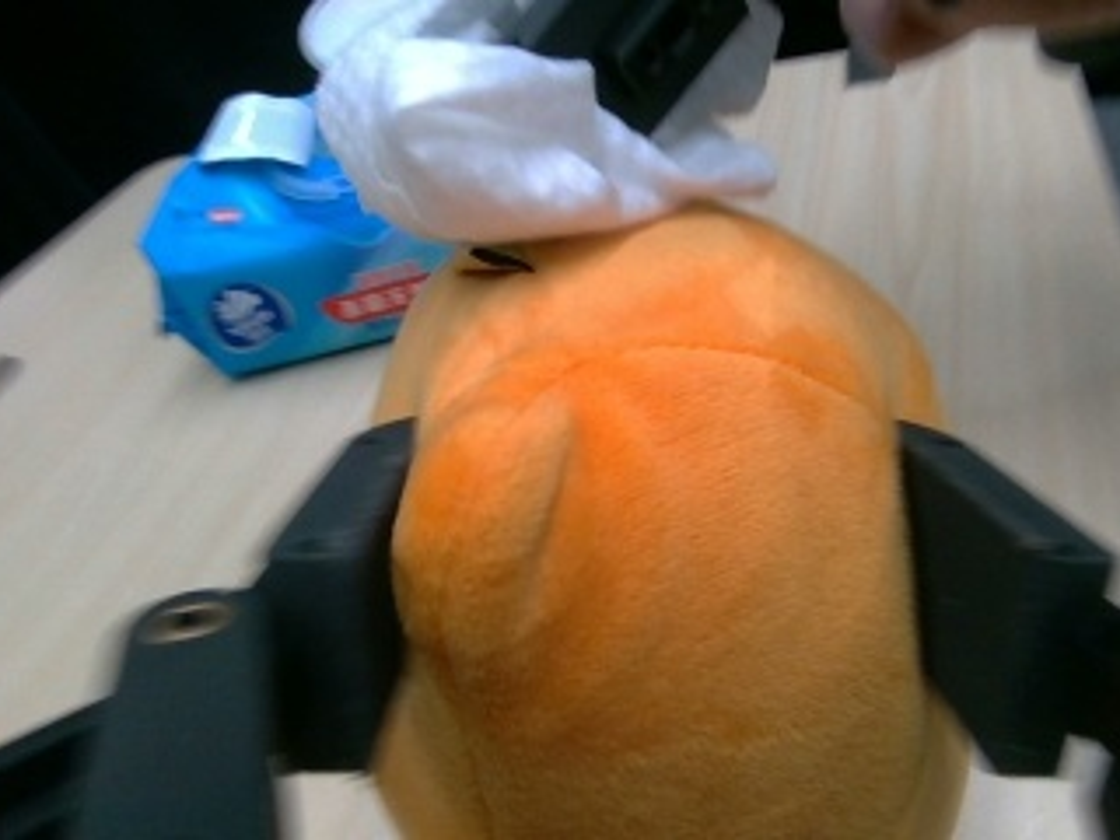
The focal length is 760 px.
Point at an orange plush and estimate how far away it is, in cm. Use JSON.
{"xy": [666, 687], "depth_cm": 7.2}
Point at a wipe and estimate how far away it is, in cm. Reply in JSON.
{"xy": [481, 148], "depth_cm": 8.7}
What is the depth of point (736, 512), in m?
0.07
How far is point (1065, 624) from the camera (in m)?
0.07
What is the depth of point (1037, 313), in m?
0.23
